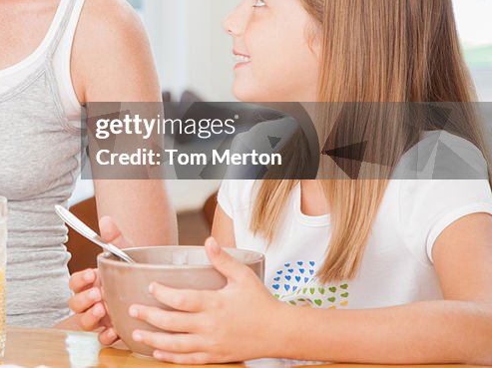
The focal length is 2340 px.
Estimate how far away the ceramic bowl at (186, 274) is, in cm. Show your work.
Opposite edges: (101, 300), (263, 280)
Actual size: about 14.7 cm
Size in pixels = sqrt((263 - 101)^2 + (300 - 280)^2) = 163 px
Depth = focal length * actual size / size in pixels = 2340 * 14.7 / 163 = 211.0 cm
